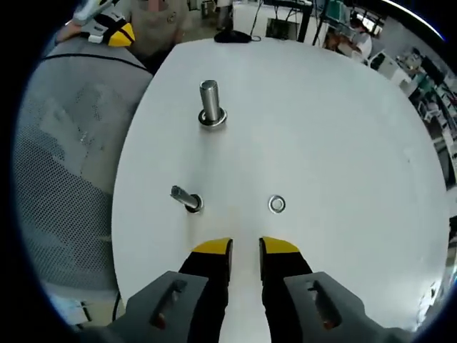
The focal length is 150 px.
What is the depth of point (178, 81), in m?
0.25
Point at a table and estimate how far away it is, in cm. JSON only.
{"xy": [343, 128], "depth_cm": 20.5}
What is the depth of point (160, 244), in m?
0.14
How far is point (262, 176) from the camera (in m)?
0.17
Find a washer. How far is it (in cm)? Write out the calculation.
Location: (277, 205)
Edges: (276, 195), (276, 213)
Size in the image = 213 - 195 = 18 px
Real size ≈ 2.0 cm
Distance from the camera = focal length * real size / size in the image = 150 * 2.0 / 18 = 16.7 cm
